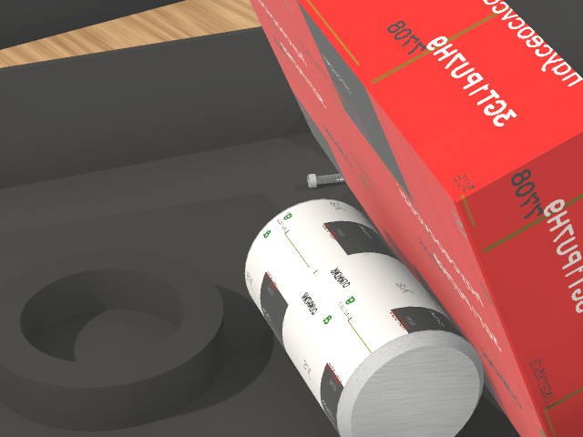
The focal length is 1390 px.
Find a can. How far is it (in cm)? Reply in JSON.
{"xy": [361, 326], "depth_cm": 56.3}
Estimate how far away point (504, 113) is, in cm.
43.8
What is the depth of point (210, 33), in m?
0.986
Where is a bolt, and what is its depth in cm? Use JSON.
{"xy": [323, 179], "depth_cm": 78.6}
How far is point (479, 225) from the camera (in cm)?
42.9
